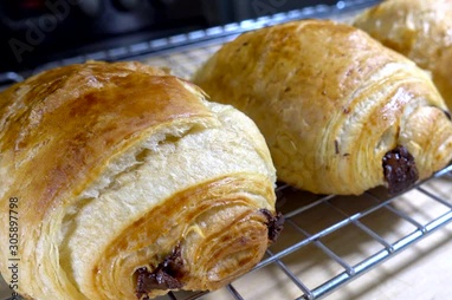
Q1. Give the 3D distance separating the golden brown pastry seen at x=333, y=105 and the dark chocolate filling seen at x=161, y=275.
[A] 0.010 m [B] 0.043 m [C] 0.020 m [D] 0.090 m
A1. D

Q2. Let me know the depth of the dark chocolate filling seen at x=161, y=275.
[A] 2.219 m [B] 0.209 m [C] 1.009 m [D] 0.459 m
A2. B

